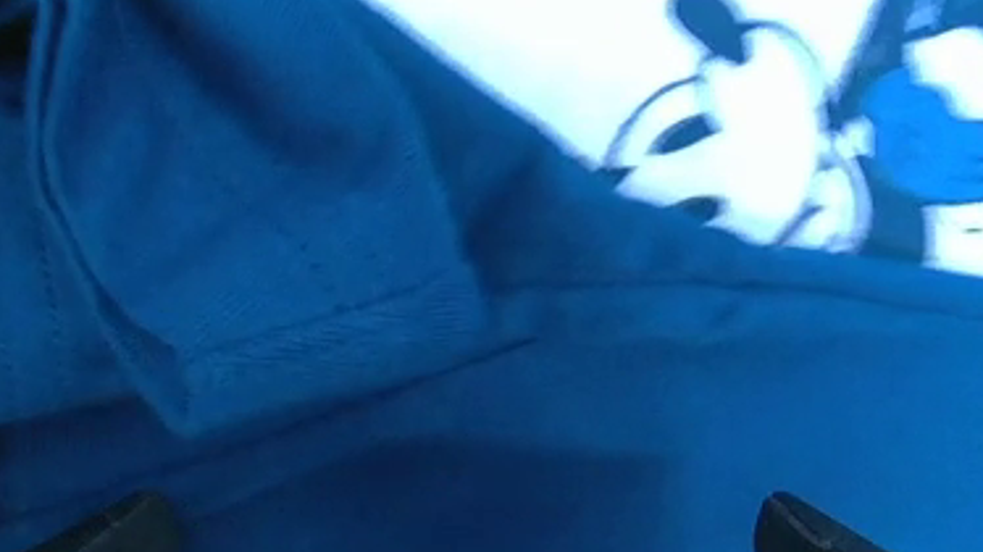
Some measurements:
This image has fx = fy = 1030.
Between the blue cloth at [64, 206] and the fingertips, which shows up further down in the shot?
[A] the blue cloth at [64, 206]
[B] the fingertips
B
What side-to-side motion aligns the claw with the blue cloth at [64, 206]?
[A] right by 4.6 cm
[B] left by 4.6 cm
B
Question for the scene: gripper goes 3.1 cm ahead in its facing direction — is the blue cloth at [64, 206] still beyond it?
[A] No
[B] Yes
A
